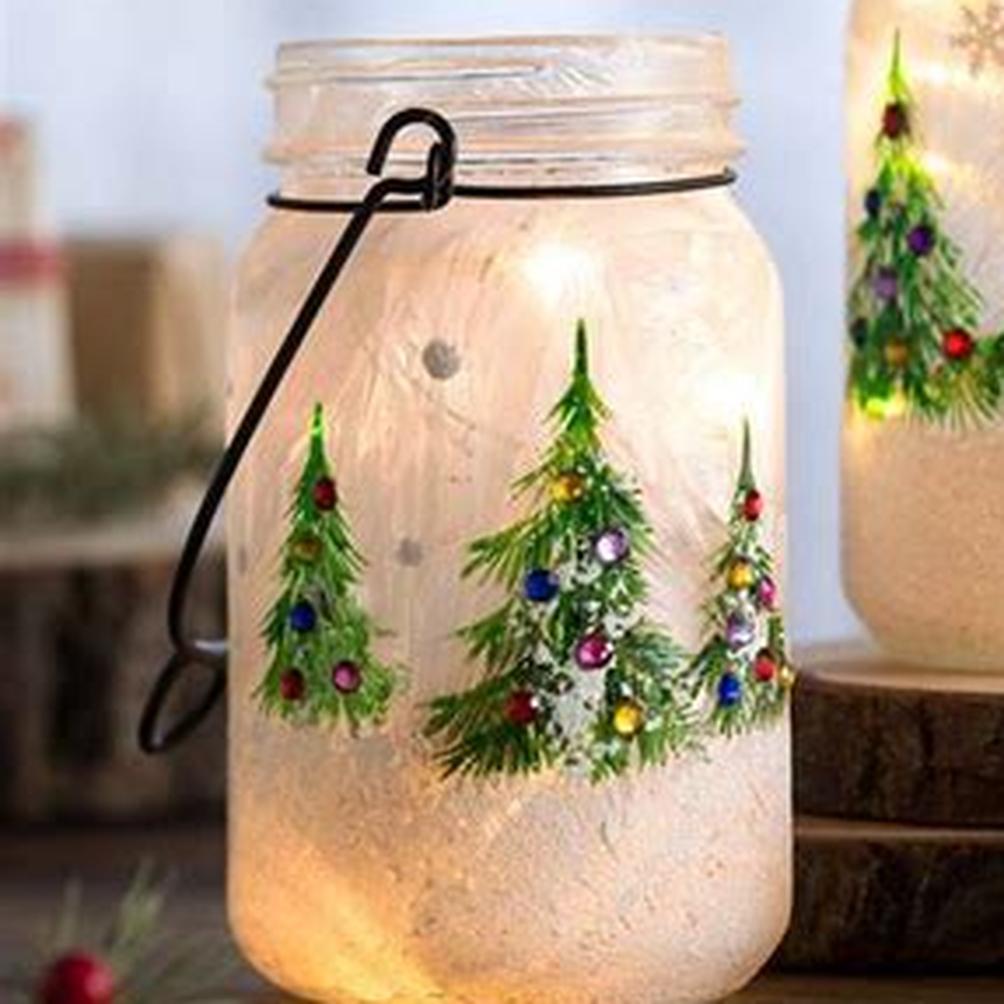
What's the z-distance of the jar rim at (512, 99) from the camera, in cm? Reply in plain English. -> The jar rim at (512, 99) has a depth from the camera of 81 cm.
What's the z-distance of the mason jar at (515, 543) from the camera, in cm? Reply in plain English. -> The mason jar at (515, 543) has a depth from the camera of 80 cm.
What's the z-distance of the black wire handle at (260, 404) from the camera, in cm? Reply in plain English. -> The black wire handle at (260, 404) has a depth from the camera of 81 cm.
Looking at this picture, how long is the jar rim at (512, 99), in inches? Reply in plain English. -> The longest side of the jar rim at (512, 99) is approximately 3 in.
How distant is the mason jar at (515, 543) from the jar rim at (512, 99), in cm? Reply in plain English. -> Measured in 3D, the distance from the jar rim at (512, 99) to the mason jar at (515, 543) is 7 cm.
